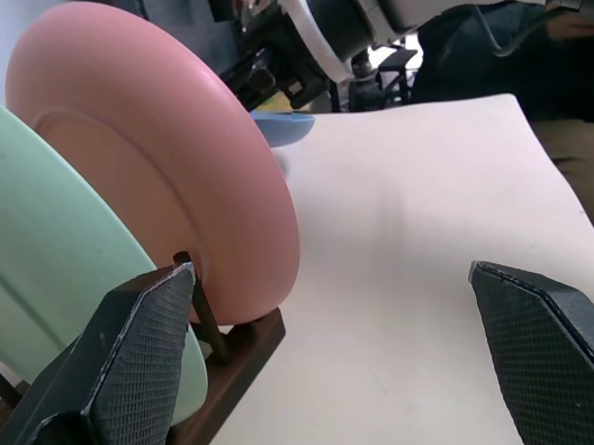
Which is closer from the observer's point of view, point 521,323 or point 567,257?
point 521,323

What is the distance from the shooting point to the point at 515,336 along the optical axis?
0.082 meters

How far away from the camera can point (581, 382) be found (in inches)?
2.52

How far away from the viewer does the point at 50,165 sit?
0.114 m

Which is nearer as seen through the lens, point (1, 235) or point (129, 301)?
point (129, 301)

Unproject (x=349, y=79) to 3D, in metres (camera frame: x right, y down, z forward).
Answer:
(0.035, -0.095, 0.299)

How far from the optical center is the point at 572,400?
0.066 meters

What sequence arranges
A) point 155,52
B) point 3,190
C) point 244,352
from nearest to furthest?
point 3,190 < point 155,52 < point 244,352

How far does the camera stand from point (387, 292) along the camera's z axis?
0.314 meters

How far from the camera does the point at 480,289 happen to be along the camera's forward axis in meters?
0.099

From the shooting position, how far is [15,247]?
116mm

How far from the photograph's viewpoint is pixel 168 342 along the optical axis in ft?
0.277

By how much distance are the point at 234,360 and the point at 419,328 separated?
0.384 ft

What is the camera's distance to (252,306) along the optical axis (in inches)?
9.35

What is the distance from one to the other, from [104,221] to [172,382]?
53 mm

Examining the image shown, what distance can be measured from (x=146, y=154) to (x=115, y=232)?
0.241 feet

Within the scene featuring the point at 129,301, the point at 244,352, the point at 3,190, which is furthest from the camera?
the point at 244,352

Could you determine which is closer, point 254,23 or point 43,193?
point 43,193

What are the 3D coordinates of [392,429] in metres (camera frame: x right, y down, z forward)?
(0.049, 0.108, 0.226)

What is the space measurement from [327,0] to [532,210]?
0.238 meters

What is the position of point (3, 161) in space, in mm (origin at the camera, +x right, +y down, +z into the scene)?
(-74, -16, 112)

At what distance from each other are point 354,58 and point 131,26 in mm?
167
